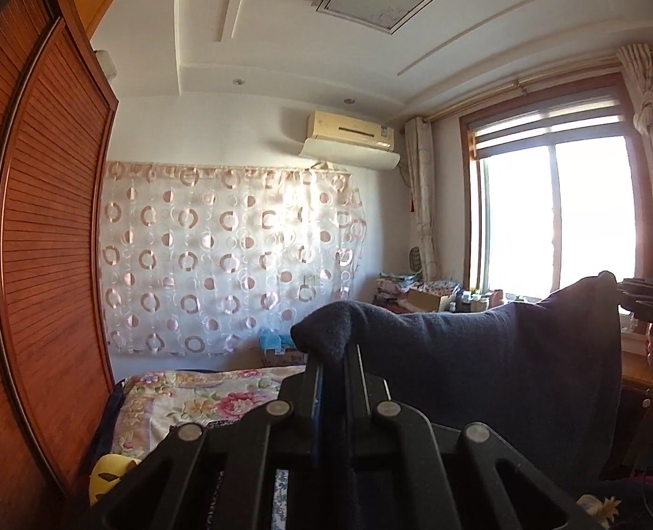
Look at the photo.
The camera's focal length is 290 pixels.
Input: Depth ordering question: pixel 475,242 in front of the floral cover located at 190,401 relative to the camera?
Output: no
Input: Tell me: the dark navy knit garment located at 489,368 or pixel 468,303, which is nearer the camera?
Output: the dark navy knit garment located at 489,368
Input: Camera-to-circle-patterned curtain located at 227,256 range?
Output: 2.10 m
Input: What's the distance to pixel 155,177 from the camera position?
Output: 1.82 m
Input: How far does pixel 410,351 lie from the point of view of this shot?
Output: 0.14 m
